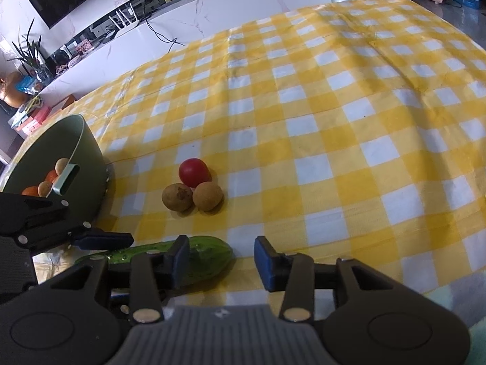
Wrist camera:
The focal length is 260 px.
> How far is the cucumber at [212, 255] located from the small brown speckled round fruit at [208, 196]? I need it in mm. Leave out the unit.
64
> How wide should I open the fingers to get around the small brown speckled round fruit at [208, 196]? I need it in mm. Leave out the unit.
26
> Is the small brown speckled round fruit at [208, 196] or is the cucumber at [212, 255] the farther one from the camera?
small brown speckled round fruit
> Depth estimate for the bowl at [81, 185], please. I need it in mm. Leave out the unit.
240
